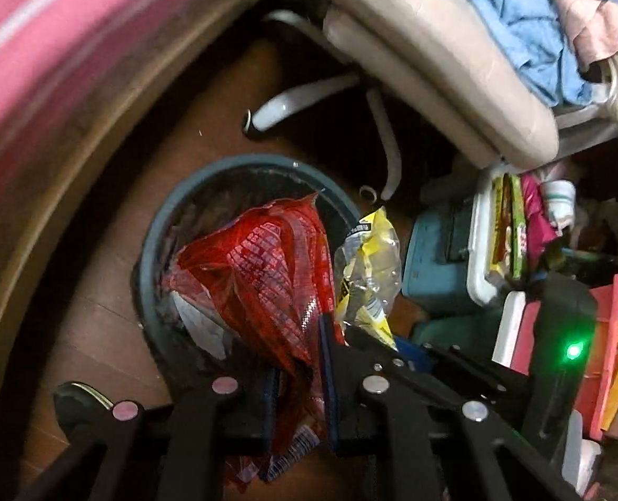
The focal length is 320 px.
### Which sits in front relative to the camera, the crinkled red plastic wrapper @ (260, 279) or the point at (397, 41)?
The crinkled red plastic wrapper @ (260, 279).

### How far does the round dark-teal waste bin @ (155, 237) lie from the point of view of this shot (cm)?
25.9 centimeters.

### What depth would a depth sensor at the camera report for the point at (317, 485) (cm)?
59.7 centimeters.

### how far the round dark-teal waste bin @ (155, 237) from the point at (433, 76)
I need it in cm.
36.6 centimeters.

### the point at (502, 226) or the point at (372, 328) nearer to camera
The point at (372, 328).

